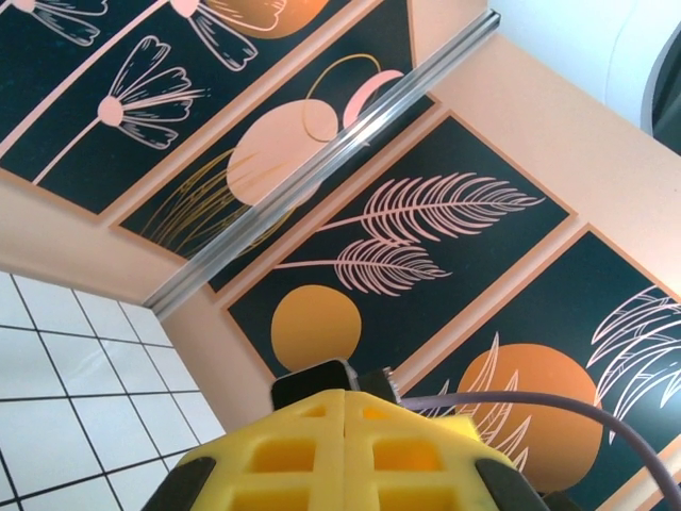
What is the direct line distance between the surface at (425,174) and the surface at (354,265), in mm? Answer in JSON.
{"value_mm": 232}

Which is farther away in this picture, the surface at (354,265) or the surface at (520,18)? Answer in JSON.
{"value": "surface at (520,18)"}

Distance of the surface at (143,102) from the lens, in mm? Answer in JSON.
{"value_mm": 542}

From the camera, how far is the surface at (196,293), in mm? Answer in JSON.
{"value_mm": 883}

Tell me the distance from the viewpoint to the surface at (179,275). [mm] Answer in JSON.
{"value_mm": 867}

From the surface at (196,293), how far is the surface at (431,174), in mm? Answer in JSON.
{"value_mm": 543}

